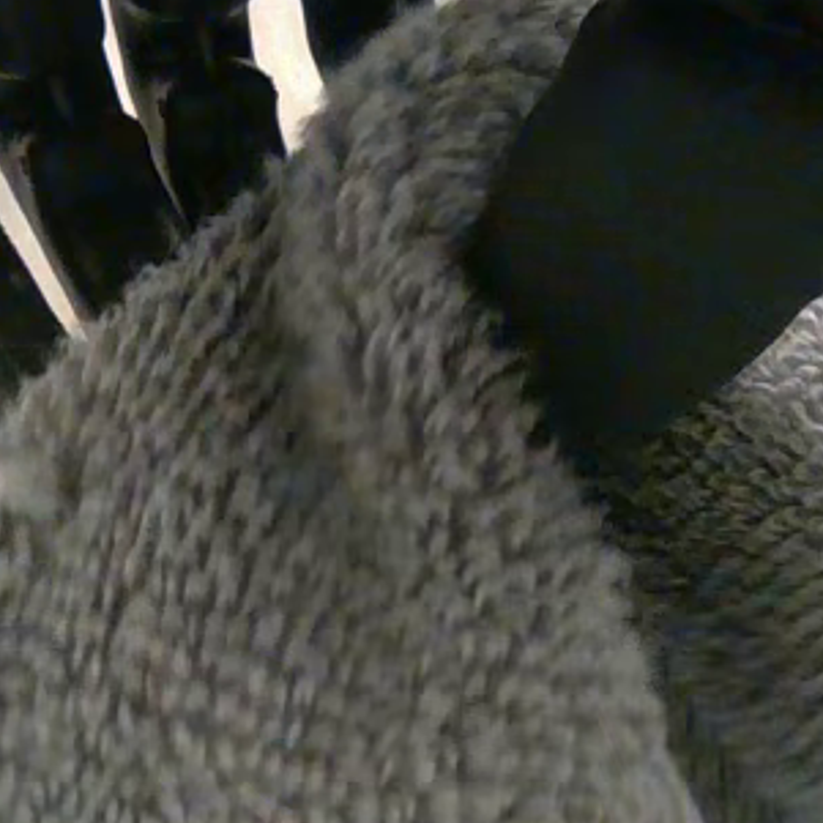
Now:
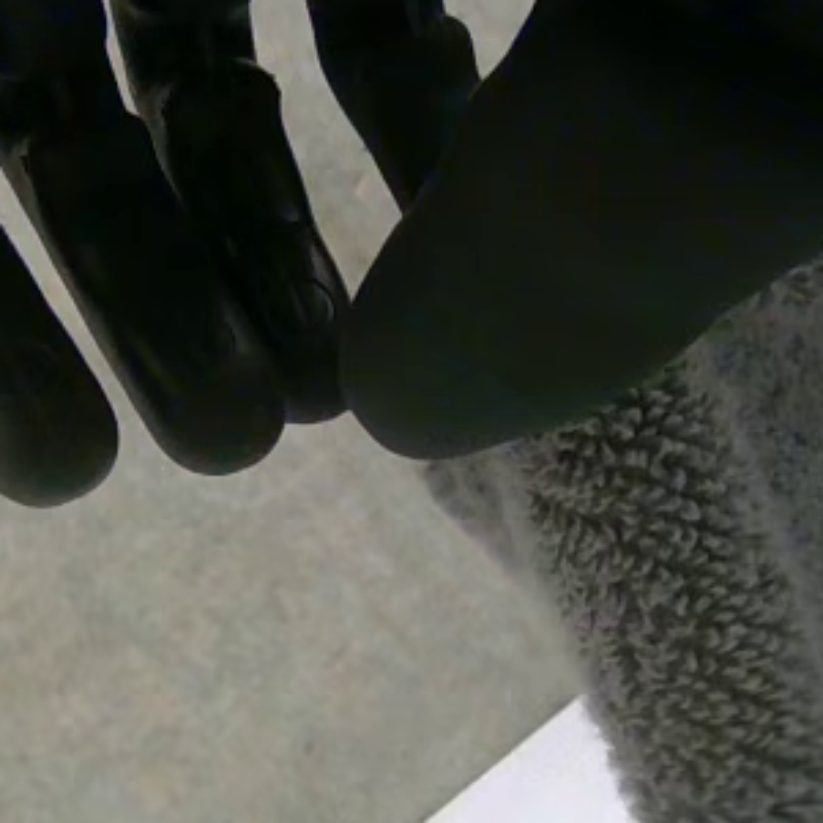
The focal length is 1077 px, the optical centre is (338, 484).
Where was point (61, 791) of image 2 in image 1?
out of view
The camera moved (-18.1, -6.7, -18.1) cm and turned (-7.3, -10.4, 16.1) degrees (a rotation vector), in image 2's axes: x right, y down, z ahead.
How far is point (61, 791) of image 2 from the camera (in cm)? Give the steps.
Same point in image 1: out of view, so can't triangulate
Estimated depth ≈ 74.0 cm
